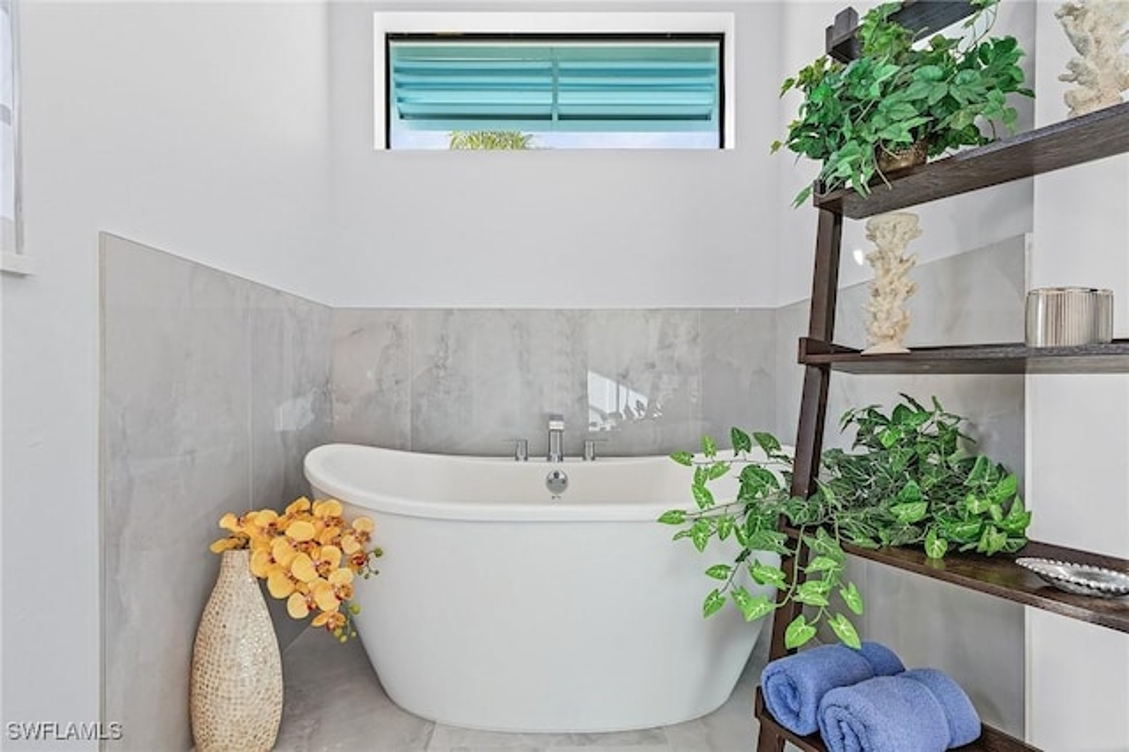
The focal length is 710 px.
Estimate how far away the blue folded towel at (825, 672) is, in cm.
132.7
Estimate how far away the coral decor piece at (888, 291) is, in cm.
134.1
